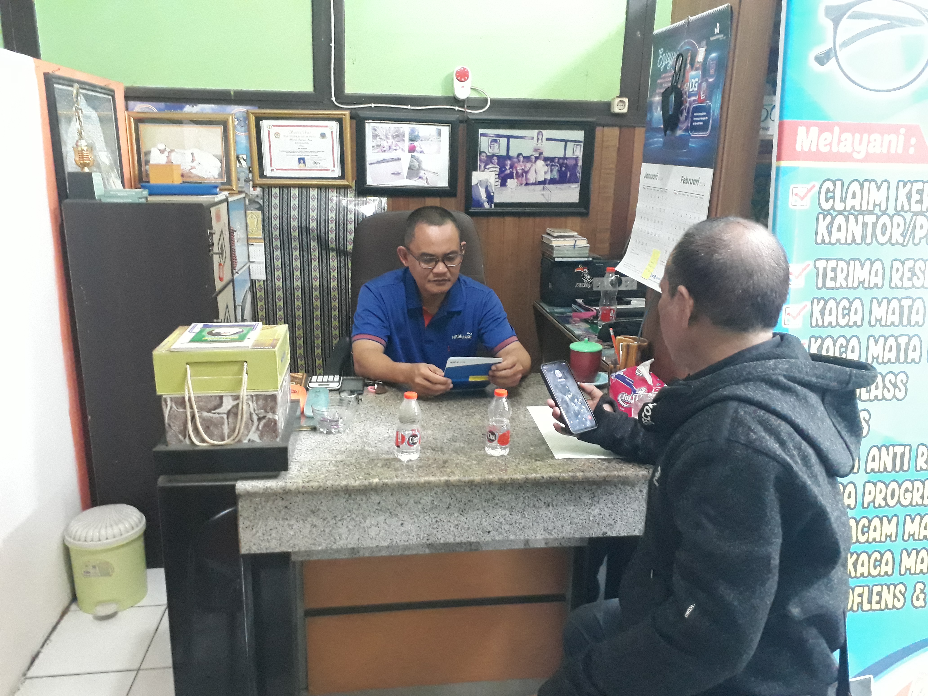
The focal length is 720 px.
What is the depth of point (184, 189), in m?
2.423
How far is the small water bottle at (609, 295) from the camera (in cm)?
265.0
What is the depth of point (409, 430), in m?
1.487
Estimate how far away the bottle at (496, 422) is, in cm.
159.0
